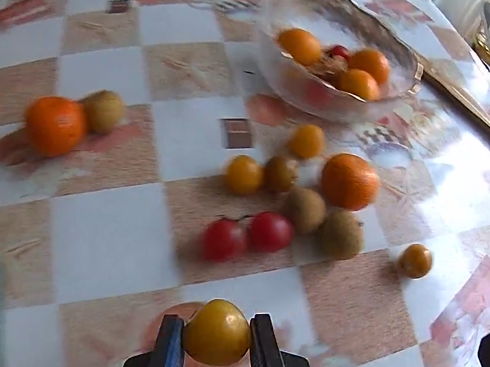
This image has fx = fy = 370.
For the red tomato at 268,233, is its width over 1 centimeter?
yes
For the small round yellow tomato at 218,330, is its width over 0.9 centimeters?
yes
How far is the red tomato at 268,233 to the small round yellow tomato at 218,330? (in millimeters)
91 millimeters
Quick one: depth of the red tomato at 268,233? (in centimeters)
19 centimeters
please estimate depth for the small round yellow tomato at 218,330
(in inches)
4 inches
